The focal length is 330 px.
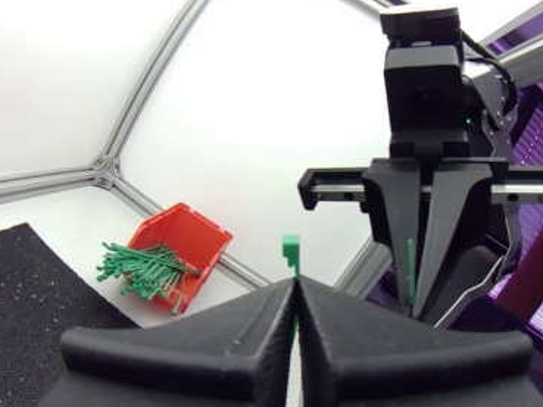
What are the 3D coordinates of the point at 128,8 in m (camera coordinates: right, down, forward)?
(-0.314, -0.414, 0.579)

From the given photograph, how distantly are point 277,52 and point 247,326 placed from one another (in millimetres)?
800

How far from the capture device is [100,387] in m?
0.036

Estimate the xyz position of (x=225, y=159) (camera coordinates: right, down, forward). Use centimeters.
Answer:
(-11.3, -10.9, 81.6)

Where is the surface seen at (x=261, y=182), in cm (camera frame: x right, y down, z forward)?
(-2.5, -5.0, 81.3)

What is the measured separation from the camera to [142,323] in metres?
0.500

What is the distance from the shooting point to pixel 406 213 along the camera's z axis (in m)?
0.147

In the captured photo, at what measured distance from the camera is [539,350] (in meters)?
2.180

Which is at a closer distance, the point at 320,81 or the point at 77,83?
the point at 77,83

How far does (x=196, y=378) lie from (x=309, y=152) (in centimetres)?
76.8

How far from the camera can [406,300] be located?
0.409ft

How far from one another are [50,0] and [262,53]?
1.683 ft

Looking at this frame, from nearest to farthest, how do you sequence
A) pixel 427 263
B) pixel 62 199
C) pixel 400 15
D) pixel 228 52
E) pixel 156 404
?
pixel 156 404 → pixel 427 263 → pixel 400 15 → pixel 62 199 → pixel 228 52

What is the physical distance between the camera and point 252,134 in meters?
0.797

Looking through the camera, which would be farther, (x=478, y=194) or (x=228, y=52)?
(x=228, y=52)

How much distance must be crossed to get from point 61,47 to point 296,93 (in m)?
0.538

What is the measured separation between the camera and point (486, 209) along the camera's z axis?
149 millimetres

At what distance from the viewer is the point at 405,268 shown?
13.2 cm

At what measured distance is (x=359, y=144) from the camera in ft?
2.506

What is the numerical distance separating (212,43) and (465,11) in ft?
1.979

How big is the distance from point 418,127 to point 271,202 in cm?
64.7

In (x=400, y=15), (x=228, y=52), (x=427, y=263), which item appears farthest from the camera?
(x=228, y=52)

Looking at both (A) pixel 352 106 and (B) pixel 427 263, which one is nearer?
(B) pixel 427 263
